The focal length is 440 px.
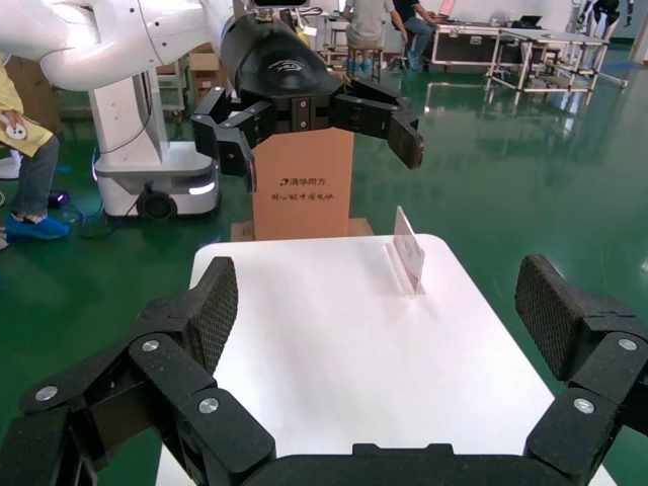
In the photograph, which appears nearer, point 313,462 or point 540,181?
point 313,462

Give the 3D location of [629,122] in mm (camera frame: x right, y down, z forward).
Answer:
(2781, -1103, 3835)

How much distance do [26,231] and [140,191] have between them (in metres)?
0.550

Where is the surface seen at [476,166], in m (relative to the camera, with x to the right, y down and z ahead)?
(1.122, -0.561, 3.181)

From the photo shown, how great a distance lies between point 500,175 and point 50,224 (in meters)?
2.743

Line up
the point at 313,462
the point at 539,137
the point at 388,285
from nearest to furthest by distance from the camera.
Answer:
the point at 313,462 < the point at 388,285 < the point at 539,137

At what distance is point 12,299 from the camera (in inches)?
76.33

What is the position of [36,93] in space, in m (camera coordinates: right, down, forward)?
(-1.937, -1.011, 3.101)

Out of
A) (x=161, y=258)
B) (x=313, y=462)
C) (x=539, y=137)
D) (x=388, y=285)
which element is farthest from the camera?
(x=539, y=137)

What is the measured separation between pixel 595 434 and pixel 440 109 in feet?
14.744

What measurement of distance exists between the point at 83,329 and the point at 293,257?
1.247 m

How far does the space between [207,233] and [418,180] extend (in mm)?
1494

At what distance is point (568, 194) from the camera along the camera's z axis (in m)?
2.791

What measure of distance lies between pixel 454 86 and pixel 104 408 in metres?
5.304

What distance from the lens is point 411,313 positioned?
30.61 inches

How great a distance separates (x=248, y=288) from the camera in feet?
2.816

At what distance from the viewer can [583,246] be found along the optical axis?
2310 millimetres

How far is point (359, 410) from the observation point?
62.4 cm

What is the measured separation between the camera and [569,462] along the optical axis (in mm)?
67

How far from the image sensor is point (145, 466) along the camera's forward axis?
1308mm

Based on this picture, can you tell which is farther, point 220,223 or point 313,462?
point 220,223

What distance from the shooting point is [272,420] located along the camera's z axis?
24.29 inches
